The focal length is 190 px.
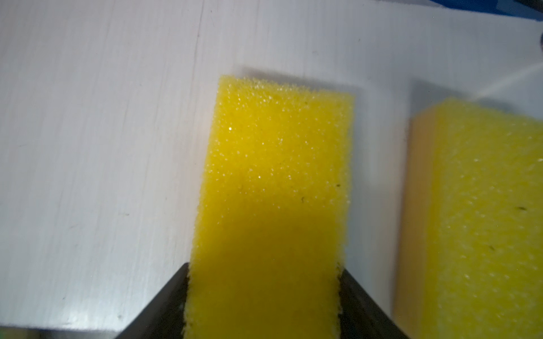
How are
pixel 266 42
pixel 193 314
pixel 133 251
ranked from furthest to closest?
pixel 266 42 → pixel 133 251 → pixel 193 314

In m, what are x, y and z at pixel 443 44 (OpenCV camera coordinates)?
(0.119, -0.075, 0.127)

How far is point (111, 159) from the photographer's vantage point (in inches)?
4.19

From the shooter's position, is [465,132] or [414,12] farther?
[414,12]

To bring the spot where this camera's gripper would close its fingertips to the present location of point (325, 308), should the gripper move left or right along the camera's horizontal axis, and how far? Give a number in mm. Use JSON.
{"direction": "right", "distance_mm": 26}

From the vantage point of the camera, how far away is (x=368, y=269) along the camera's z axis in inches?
4.12

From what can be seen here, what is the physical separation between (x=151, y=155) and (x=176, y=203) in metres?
0.029

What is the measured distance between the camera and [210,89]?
0.115 meters

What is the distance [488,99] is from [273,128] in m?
0.147

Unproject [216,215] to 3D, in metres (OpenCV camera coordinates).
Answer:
(-0.021, 0.021, 0.083)

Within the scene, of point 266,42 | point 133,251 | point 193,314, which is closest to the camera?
point 193,314

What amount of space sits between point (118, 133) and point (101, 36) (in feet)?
0.197

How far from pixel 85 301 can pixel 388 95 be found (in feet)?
0.655

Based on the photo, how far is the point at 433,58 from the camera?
0.125 metres

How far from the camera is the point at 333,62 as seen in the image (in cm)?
12.1

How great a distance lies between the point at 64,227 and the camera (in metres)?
0.100

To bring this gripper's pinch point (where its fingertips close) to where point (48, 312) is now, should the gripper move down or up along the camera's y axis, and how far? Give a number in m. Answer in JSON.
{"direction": "down", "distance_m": 0.018}

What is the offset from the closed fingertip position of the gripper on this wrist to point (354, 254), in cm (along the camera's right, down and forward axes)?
(5.0, -0.4, 1.1)

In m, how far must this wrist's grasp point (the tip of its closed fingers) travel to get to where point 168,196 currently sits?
0.063

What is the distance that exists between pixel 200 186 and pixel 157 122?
4.3 cm

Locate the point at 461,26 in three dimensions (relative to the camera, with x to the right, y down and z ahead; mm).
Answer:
(134, -88, 130)

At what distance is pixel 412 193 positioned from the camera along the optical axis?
0.344 feet

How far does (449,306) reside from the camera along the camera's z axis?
3.27 inches

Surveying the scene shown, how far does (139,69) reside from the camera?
0.114 meters

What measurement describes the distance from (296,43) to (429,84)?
0.090 meters
